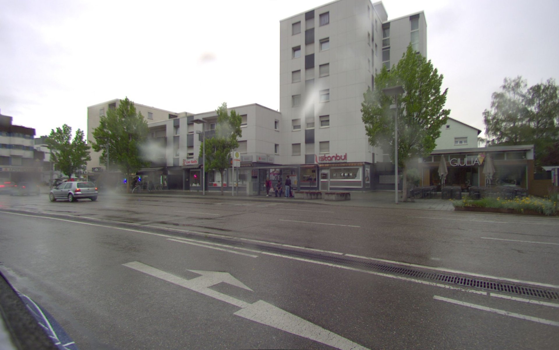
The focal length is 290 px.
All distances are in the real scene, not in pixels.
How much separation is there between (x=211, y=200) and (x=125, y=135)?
18.6m

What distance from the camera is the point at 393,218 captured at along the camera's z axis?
34.5 feet

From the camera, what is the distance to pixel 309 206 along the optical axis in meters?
15.9

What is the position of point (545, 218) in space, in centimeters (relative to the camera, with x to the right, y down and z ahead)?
(962, 155, 1036)

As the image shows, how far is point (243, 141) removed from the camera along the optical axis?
3142 cm

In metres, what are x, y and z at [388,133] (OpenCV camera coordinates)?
(6.64, -2.33, 17.05)

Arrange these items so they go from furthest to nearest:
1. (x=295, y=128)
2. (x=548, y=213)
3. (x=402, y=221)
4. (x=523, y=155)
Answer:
1. (x=295, y=128)
2. (x=523, y=155)
3. (x=548, y=213)
4. (x=402, y=221)

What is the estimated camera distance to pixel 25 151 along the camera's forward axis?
74888 mm

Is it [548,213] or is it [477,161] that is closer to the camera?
[548,213]

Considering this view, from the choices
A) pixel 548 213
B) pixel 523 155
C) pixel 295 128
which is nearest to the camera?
pixel 548 213

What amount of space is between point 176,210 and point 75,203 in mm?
10080

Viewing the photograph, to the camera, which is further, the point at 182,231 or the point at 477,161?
the point at 182,231

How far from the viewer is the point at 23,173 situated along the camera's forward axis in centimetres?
7427

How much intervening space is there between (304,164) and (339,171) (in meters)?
5.65

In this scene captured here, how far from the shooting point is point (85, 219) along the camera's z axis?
11.5 meters

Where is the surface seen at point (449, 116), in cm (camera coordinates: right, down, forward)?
(999, -319, 1666)

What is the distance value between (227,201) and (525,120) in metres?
60.2

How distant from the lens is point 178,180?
3965 cm

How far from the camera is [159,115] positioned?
5520 centimetres

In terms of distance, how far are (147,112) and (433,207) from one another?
169ft

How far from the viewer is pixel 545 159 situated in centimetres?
4837

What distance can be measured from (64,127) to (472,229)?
5010 centimetres
